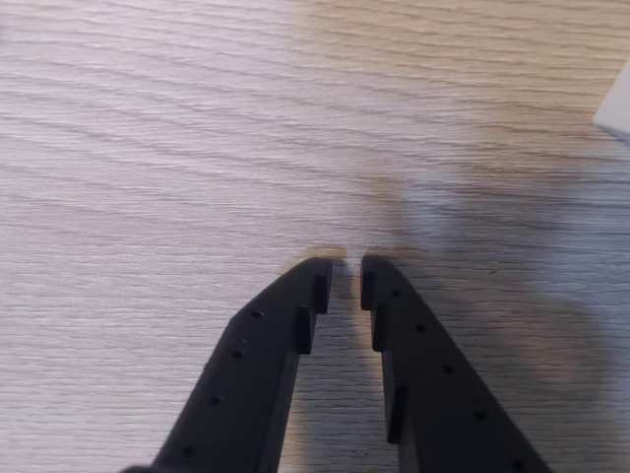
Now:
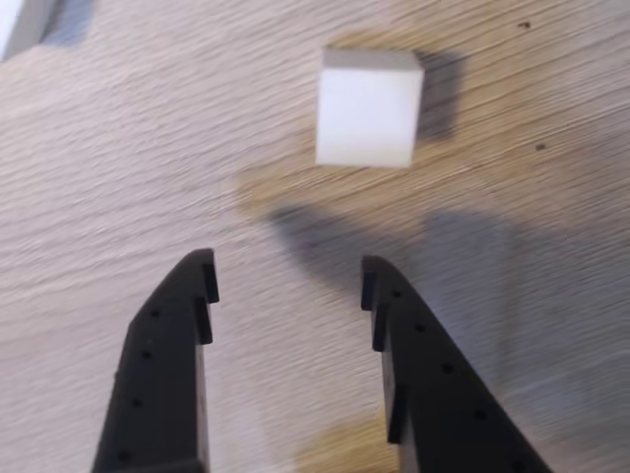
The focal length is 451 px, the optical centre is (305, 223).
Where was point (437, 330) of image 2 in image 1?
on the gripper
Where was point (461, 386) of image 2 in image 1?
on the gripper
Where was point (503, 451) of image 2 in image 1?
on the gripper
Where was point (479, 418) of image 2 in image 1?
on the gripper
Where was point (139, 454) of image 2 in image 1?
on the gripper
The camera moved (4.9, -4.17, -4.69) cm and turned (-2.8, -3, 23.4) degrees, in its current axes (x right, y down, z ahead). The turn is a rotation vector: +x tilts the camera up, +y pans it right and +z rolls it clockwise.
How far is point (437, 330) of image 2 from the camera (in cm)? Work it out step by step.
Match in image 1: it moves with the camera, so can't triangulate
Depth by eye: about 9.2 cm
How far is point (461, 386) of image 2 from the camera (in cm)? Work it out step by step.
Match in image 1: it moves with the camera, so can't triangulate
Depth by eye: about 7.7 cm
